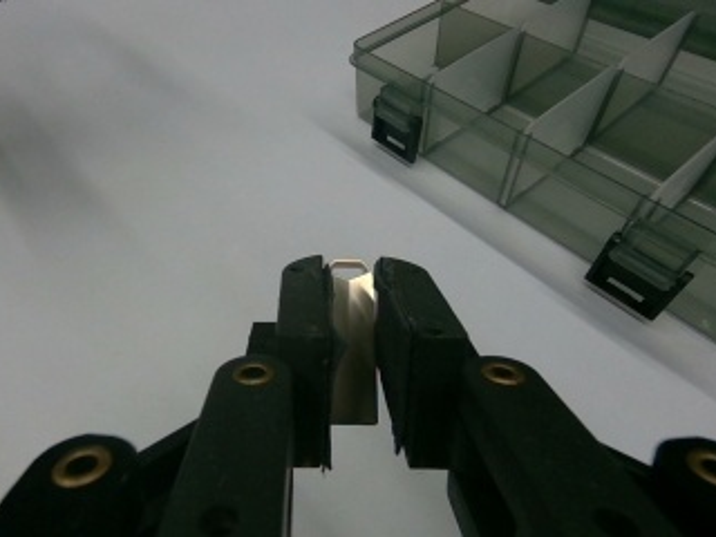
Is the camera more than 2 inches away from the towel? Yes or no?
Can't see any towel
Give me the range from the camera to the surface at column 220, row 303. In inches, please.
7.5 inches
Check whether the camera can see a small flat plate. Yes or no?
Yes
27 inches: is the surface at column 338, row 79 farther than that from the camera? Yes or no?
No
